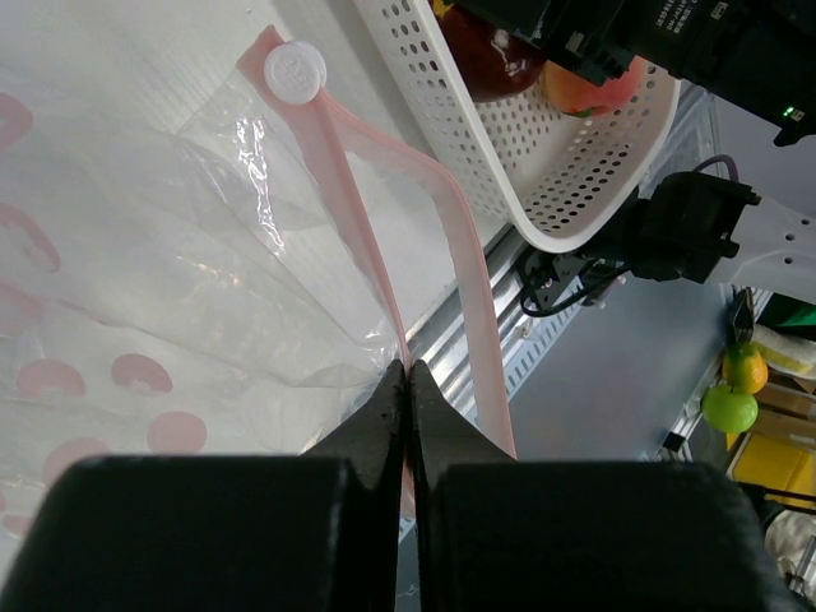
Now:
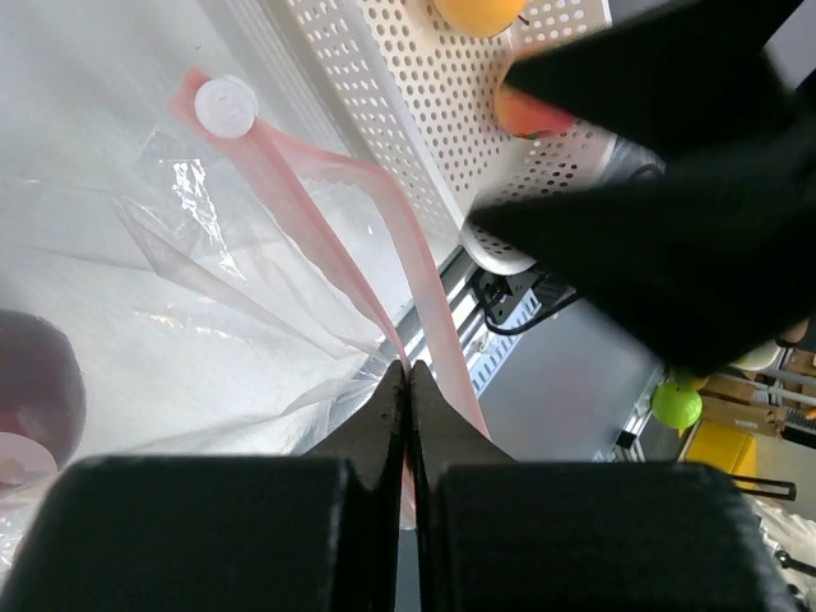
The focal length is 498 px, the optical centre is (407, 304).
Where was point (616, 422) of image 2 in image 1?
[663, 423]
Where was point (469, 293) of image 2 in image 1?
[514, 277]
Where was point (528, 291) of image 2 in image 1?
[575, 278]
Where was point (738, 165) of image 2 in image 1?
moved
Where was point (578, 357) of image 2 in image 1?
[625, 351]
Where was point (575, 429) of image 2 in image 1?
[620, 426]
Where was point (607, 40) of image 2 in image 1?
out of view
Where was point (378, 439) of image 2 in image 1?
on the gripper
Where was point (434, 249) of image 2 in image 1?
[479, 229]
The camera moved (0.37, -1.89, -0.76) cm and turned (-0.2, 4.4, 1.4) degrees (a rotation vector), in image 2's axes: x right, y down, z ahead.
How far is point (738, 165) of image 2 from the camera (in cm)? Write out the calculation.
Same point in image 1: it moved, so can't triangulate
Depth ~ 11.0 cm
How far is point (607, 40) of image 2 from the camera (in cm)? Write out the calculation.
Same point in image 1: out of view, so can't triangulate
Depth ~ 18.1 cm
